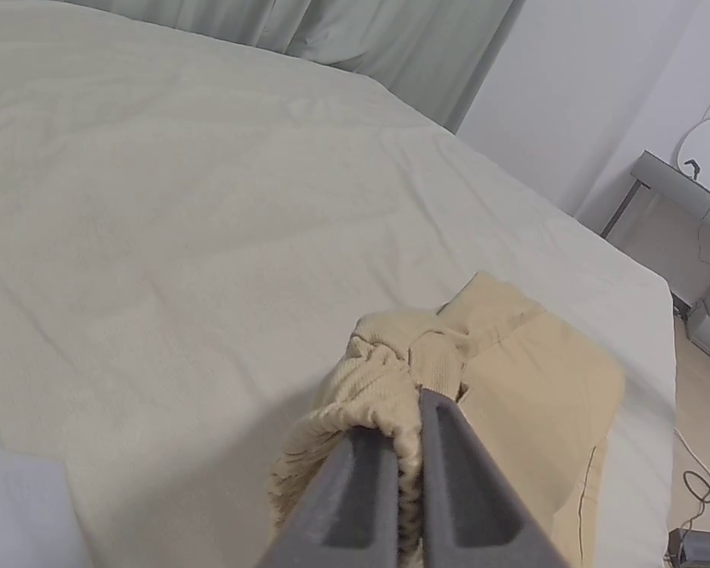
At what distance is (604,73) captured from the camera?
1627 millimetres

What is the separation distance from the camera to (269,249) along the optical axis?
15.75 inches

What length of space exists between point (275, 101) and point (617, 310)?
0.82 meters

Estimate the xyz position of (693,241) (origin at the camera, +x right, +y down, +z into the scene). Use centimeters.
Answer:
(215.6, -16.6, 197.0)

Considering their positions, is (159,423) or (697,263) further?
(697,263)

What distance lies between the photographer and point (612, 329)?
0.59 m

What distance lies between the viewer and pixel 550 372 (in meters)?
0.28

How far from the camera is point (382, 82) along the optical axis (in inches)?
65.14

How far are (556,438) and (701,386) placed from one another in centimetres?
206.6

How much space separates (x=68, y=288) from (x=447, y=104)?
83.68 inches

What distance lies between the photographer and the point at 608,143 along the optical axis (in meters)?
1.92

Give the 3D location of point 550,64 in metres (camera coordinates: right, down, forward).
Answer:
(1.071, -1.168, 1.749)

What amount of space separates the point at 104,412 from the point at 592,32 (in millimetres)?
2396

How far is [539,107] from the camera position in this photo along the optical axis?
1.87 metres

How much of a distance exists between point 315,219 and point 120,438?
0.33 metres

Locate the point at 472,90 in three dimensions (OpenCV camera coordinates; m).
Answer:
(0.672, -1.097, 1.997)

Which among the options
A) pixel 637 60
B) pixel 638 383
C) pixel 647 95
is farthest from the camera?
pixel 647 95

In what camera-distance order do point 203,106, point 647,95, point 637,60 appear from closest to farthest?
point 203,106 → point 637,60 → point 647,95

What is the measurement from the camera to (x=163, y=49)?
749mm

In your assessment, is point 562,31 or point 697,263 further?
point 697,263

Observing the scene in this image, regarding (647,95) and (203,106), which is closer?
(203,106)

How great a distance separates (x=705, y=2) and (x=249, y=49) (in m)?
2.71

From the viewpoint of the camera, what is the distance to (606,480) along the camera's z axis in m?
0.33
